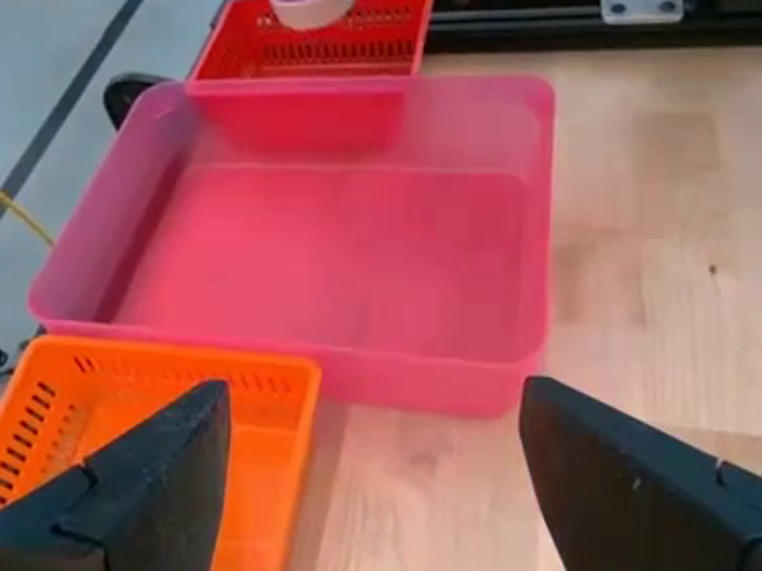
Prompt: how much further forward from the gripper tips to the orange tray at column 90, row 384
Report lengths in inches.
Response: 8.3 inches

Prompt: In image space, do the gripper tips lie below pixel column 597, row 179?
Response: yes

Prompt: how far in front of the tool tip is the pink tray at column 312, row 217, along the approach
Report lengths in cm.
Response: 31.7 centimeters

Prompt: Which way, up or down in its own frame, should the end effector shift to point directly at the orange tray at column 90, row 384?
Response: down

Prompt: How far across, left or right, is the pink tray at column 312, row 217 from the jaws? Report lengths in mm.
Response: left: 10 millimeters

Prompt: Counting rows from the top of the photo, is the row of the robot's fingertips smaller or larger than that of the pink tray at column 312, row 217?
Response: larger

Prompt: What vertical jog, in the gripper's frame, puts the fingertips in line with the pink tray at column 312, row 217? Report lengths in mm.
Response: down: 48 millimeters

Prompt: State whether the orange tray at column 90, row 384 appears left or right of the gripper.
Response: left

